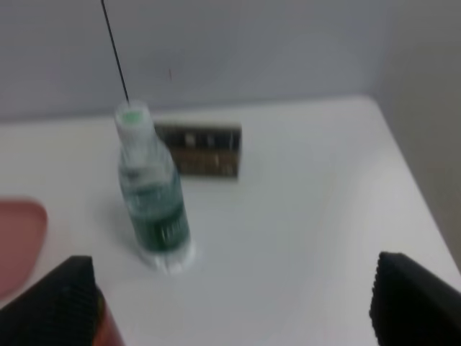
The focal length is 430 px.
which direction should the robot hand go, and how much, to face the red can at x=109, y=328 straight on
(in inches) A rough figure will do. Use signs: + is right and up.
[-4, -7]
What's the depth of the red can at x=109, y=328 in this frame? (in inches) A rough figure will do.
15
